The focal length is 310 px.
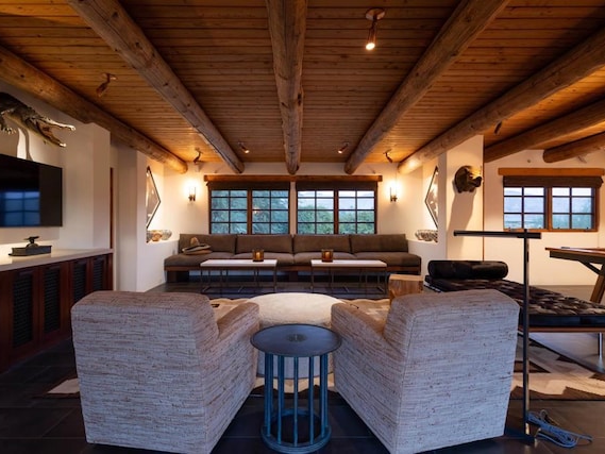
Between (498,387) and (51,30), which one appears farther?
(51,30)

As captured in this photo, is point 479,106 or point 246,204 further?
point 246,204

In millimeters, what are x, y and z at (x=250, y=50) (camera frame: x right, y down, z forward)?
(-425, -1433, 2548)

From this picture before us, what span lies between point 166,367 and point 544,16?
10.3ft

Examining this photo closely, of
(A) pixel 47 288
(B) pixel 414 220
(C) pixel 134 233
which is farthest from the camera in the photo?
(B) pixel 414 220

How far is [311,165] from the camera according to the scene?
6.65 meters

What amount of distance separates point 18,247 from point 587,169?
846cm

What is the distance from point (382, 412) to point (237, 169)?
5436 millimetres

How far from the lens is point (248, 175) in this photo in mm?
6576

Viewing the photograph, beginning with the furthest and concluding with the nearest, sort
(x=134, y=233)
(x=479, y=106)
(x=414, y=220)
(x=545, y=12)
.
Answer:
(x=414, y=220) > (x=134, y=233) > (x=479, y=106) > (x=545, y=12)

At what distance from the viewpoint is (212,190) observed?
665 cm

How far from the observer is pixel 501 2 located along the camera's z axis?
5.94ft

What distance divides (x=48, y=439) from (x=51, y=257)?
66.4 inches

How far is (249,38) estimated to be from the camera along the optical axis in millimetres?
2400

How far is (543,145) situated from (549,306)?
4.20 m

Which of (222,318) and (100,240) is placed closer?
(222,318)

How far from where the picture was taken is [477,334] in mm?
1388

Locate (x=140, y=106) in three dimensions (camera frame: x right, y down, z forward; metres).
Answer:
(-1.91, -1.42, 3.68)

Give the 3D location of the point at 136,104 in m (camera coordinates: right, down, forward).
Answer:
(-1.93, -1.42, 3.62)

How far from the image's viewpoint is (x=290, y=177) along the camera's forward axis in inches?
259

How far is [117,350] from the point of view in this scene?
1343mm

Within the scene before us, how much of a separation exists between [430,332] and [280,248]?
5.14 m

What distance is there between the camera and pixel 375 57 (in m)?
2.68
